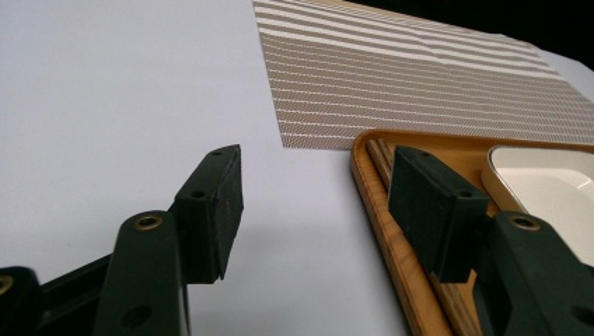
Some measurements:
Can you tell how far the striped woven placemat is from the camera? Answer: approx. 0.282 m
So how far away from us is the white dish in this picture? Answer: approx. 0.249 m
